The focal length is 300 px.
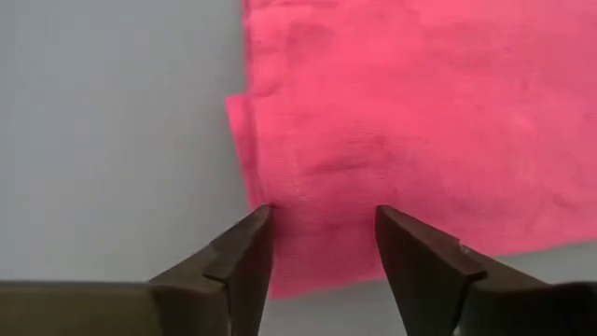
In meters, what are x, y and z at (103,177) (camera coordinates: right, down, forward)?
(-0.082, 0.003, 0.123)

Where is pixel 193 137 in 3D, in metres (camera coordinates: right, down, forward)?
(-0.045, -0.014, 0.127)

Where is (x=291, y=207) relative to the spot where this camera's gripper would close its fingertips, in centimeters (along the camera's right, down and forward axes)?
(-1.4, -0.5, 0.6)

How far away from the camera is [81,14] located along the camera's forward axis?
13.2 cm

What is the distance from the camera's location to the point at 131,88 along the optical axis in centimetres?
12.9

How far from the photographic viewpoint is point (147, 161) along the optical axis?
125mm

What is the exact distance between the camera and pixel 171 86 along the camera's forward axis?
0.129 m

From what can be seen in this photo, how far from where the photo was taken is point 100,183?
4.85 inches

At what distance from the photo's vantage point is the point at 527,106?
0.129 m

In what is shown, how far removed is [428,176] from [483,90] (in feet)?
0.156

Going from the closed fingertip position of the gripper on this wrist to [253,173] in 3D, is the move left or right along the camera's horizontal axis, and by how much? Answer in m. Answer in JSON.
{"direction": "left", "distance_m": 0.029}

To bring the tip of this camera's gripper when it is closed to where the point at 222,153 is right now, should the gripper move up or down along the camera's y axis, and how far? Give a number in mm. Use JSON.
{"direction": "up", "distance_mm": 26}

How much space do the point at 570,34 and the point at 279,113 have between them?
13.4cm

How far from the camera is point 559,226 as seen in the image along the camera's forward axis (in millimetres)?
123

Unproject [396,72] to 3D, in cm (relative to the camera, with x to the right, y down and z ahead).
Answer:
(4.1, -4.3, 13.0)

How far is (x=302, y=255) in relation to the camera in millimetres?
117

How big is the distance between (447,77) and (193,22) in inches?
4.49

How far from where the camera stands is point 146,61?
0.130 meters

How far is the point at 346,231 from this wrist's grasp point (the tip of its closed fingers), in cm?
1.3

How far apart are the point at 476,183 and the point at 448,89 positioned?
42 mm

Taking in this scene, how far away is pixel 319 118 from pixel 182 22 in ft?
0.248

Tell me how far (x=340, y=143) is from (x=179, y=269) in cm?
7.8
